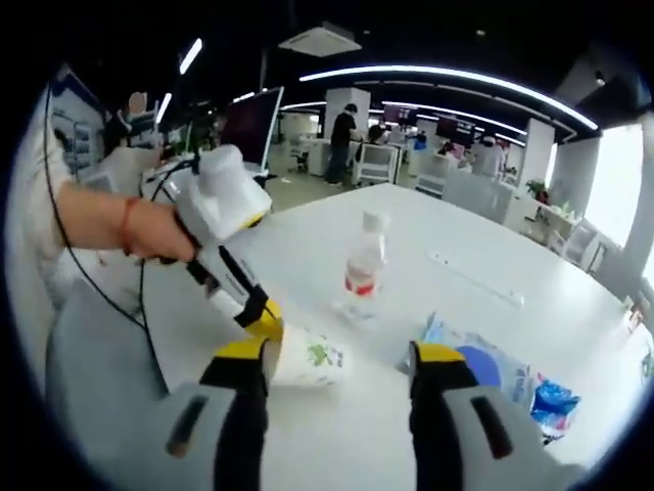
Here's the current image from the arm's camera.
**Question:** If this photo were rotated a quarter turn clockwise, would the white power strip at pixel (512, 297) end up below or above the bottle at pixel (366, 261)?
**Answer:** below

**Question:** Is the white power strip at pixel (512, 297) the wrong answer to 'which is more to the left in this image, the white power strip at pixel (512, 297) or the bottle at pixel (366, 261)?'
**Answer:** yes

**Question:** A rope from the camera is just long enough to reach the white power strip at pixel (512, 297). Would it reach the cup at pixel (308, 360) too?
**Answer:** yes

